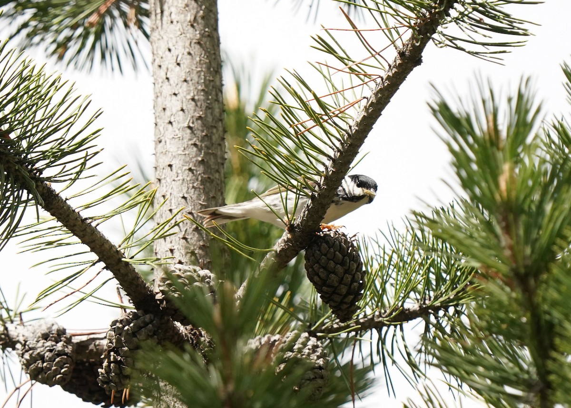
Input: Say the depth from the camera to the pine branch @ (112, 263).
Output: About 0.631 meters
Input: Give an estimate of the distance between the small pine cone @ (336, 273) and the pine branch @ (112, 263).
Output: About 0.160 meters
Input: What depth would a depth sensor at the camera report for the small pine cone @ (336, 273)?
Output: About 0.650 meters
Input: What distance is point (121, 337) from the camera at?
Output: About 0.644 meters
